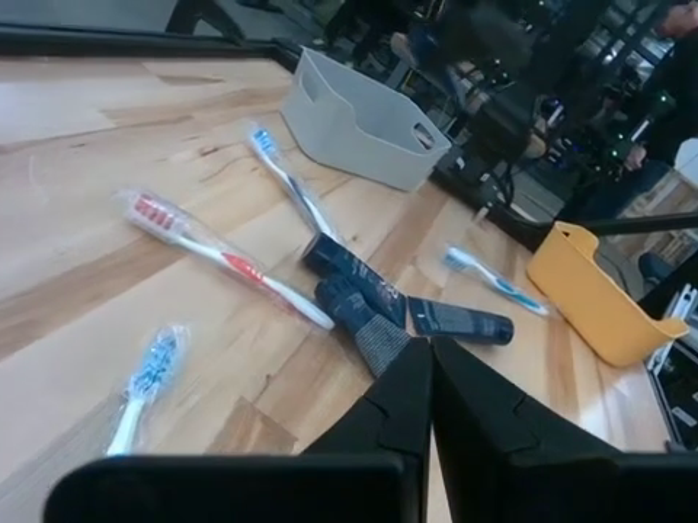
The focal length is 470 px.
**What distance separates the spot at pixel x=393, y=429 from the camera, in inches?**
About 2.5 in.

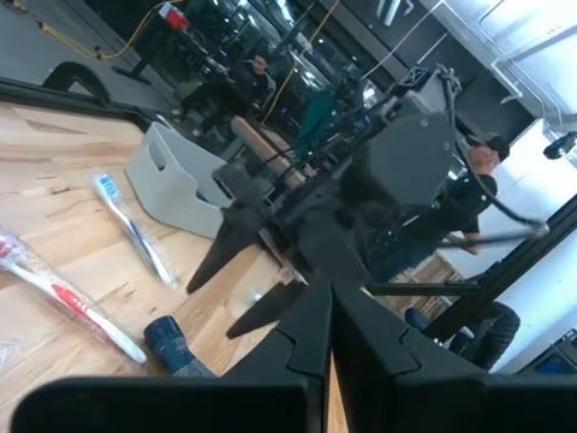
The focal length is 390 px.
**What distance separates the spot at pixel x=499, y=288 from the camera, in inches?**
About 29.2 in.

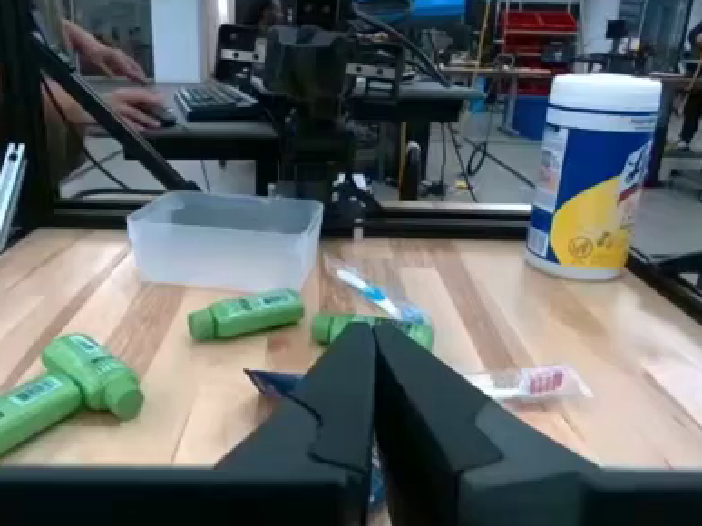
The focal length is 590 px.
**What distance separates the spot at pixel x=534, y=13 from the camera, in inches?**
About 188.9 in.

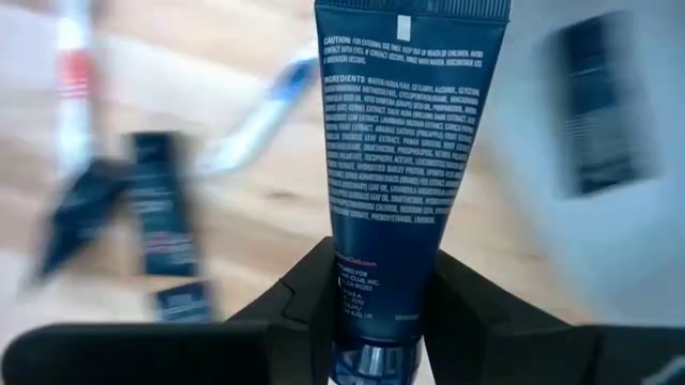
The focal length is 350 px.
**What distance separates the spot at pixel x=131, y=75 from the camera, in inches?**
About 9.4 in.

